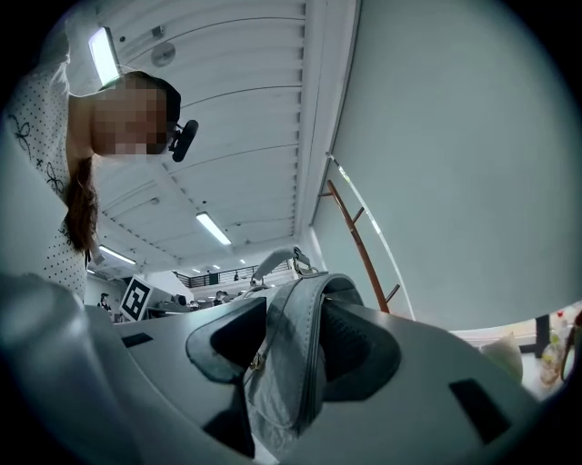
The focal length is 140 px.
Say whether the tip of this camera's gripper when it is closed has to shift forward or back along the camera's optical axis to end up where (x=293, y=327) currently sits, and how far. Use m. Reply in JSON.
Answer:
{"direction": "back", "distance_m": 0.020}

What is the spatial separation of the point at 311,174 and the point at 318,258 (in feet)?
5.51

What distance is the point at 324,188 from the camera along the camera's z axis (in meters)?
2.02

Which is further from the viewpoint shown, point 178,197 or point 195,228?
point 195,228

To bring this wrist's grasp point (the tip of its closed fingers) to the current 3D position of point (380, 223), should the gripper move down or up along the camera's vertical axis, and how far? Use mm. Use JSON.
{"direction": "up", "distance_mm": 118}

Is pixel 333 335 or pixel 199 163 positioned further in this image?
pixel 199 163

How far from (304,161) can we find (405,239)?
1563 millimetres

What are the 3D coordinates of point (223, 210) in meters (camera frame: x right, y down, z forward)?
(-1.282, -0.402, 2.402)

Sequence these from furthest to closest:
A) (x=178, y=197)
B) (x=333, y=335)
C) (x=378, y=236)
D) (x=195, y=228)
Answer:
(x=195, y=228) > (x=178, y=197) > (x=378, y=236) > (x=333, y=335)

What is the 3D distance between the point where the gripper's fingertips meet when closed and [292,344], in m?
0.04

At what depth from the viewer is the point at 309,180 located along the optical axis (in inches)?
80.62

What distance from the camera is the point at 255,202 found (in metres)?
2.49

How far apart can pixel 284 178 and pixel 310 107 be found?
1.15 meters

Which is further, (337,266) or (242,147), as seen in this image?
(337,266)

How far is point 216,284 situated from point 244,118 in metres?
5.23

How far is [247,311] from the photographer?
2.95 inches

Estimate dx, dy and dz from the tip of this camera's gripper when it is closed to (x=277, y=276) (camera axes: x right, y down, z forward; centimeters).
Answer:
(-47.8, 151.5, 453.5)

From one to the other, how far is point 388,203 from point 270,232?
2.99 metres

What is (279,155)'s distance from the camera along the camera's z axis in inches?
69.97

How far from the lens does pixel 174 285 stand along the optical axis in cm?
416.6

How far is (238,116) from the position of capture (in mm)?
1176

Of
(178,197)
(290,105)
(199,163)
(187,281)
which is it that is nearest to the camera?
(290,105)

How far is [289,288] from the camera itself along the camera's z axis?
0.10 m

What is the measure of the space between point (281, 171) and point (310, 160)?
497mm

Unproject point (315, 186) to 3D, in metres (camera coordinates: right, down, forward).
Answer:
(0.367, -0.710, 2.085)

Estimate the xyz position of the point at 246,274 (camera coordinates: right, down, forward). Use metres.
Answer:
(-1.576, 1.517, 4.584)

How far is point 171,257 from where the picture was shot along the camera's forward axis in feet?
10.81
